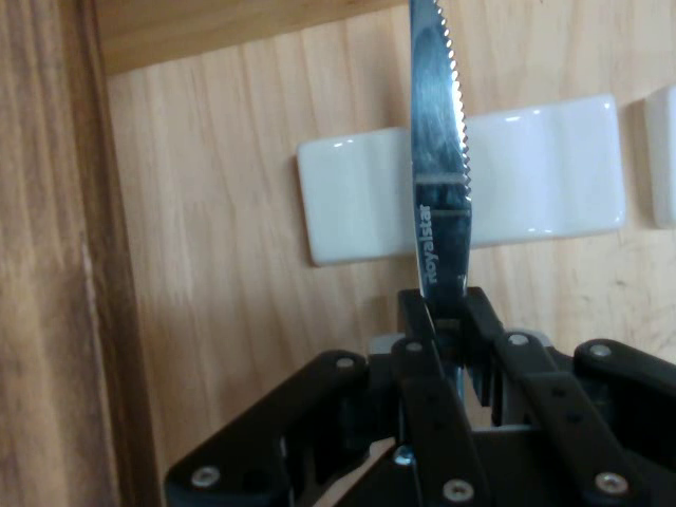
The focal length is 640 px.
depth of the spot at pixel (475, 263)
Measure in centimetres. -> It's about 22.3 centimetres away.
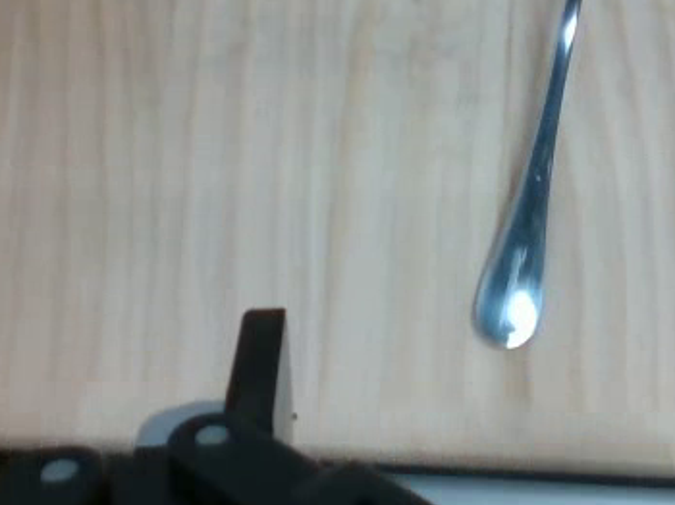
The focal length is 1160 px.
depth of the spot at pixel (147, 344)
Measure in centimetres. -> It's about 41.1 centimetres away.
